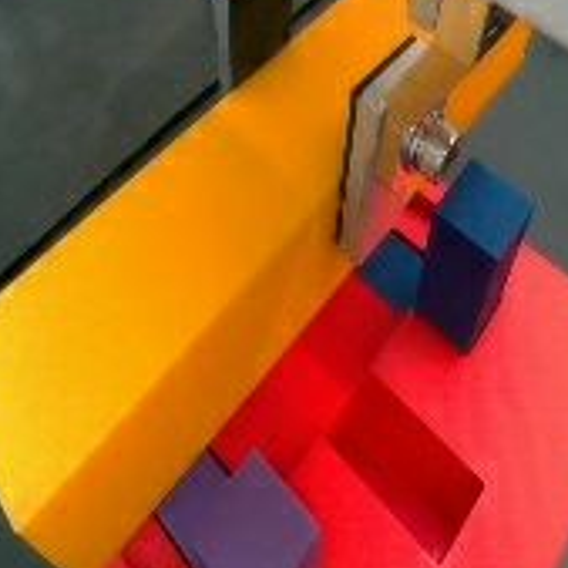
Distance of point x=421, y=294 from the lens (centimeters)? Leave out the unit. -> 24.9
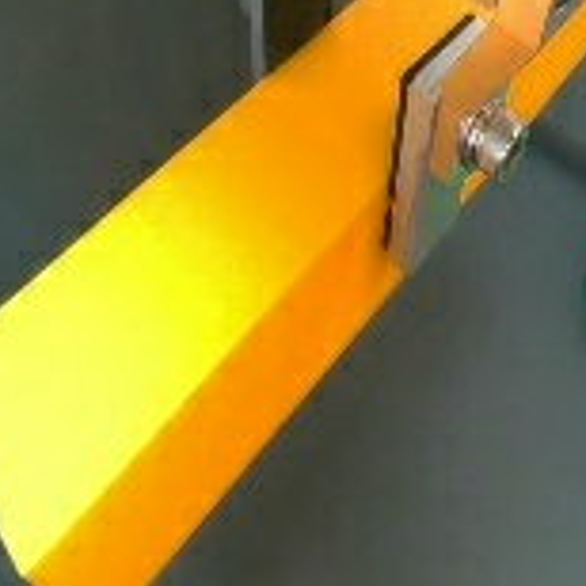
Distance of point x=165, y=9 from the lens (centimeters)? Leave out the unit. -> 26.1
